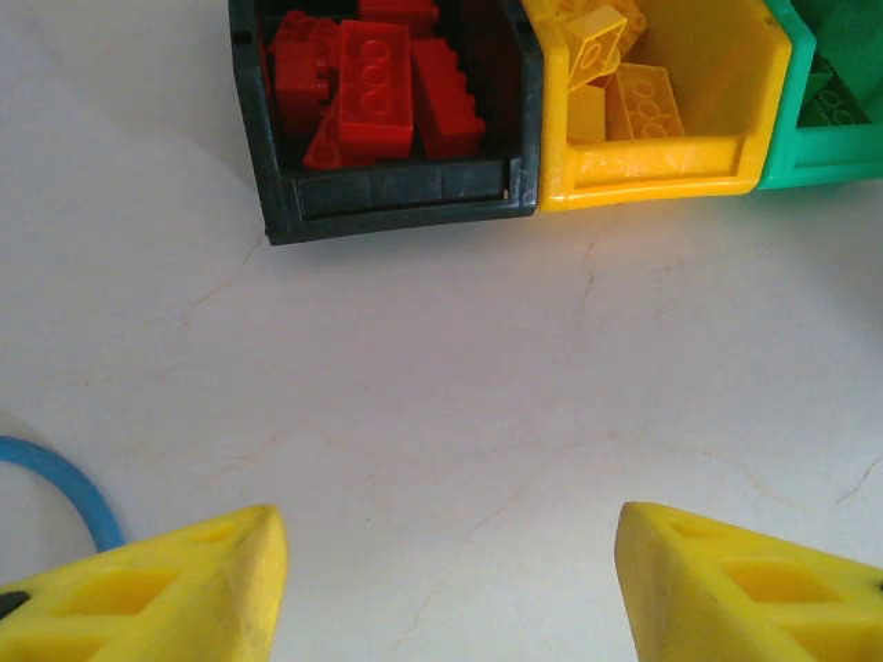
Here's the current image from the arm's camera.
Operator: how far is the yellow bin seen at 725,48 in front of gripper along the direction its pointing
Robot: 24 centimeters.
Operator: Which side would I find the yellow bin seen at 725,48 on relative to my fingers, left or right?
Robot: Right.
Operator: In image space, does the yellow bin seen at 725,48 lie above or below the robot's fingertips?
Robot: Above.
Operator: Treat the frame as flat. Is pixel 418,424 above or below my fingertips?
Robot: Above.
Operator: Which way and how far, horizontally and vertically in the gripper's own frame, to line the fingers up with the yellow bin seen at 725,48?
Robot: Right: 14 centimeters, up: 8 centimeters.
